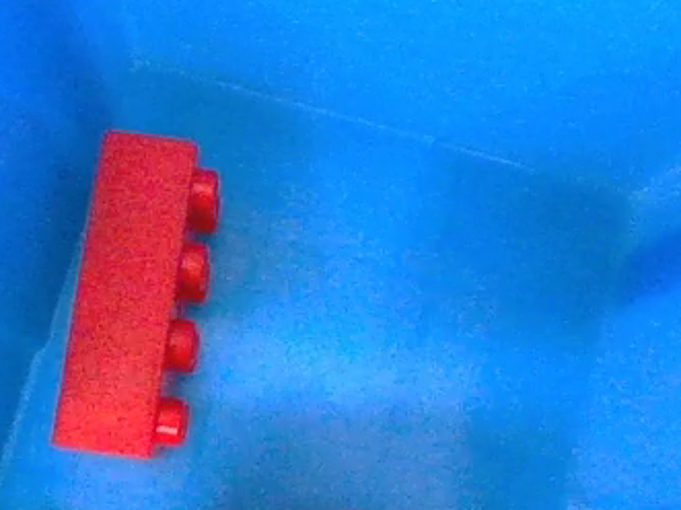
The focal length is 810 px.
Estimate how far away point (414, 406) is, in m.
0.185
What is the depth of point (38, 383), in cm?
18.3
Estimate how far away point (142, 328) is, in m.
0.157
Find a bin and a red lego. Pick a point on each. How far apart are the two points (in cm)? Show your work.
Bin: at (542, 114), depth ~ 16.6 cm
Red lego: at (153, 196), depth ~ 16.0 cm
Gap across the image ~ 8.2 cm
Depth gap = 16.6 - 16.0 = 0.6 cm
Total distance = sqrt(gap across the image**2 + depth gap**2) = sqrt(8.2**2 + 0.6**2) = 8.2 cm
